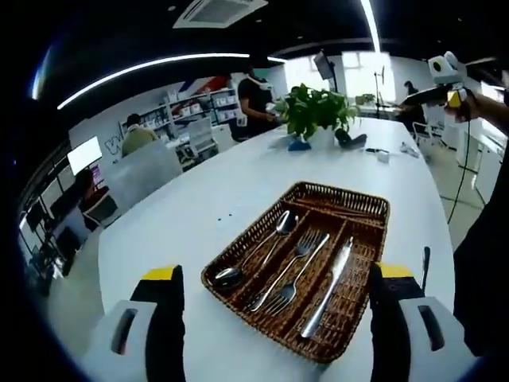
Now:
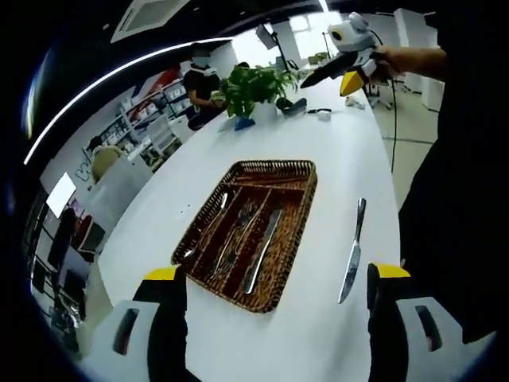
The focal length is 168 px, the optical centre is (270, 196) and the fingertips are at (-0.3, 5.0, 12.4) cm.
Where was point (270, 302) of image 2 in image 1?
[330, 352]
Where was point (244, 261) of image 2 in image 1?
[303, 298]
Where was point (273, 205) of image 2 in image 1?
[343, 239]
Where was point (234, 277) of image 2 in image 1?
[288, 315]
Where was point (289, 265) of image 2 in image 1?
[359, 311]
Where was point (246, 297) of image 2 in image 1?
[301, 340]
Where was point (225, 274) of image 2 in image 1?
[275, 309]
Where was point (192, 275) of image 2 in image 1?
[230, 302]
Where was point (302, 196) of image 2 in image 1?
[382, 235]
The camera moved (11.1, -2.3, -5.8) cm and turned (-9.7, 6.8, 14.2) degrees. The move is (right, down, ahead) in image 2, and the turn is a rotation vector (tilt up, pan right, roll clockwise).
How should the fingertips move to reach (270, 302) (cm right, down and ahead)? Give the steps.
Same point in image 1: (330, 352)
Lens distortion: too large to triangulate
Estimated depth ~ 22.6 cm
Right of the camera ~ 0.0 cm
Down from the camera ~ 16.7 cm
Offset = (right, down, depth) - fingertips = (0.0, 16.7, 22.6) - (-0.3, 5.0, 12.4) = (0.3, 11.7, 10.2) cm
If I closed now, would that point be between the fingertips? no
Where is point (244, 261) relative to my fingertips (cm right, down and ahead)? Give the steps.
Same point in image 1: (303, 298)
Lens distortion: too large to triangulate
Estimated depth ~ 30.6 cm
Right of the camera ~ -4.9 cm
Down from the camera ~ 12.6 cm
Offset = (right, down, depth) - fingertips = (-4.9, 12.6, 30.6) - (-0.3, 5.0, 12.4) = (-4.6, 7.6, 18.2) cm
If I closed now, would that point be between the fingertips? no
